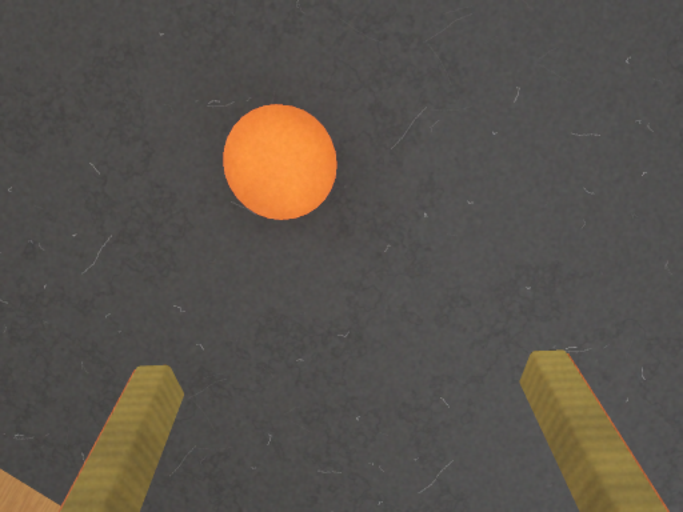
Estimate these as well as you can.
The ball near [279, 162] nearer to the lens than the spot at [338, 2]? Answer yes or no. Yes
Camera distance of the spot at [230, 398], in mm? 237 mm
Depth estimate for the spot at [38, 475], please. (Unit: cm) 25.2 cm
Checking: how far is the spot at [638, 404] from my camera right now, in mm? 226 mm
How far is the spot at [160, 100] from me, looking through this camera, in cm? 21.2 cm
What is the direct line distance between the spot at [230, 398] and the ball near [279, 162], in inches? 6.4 in
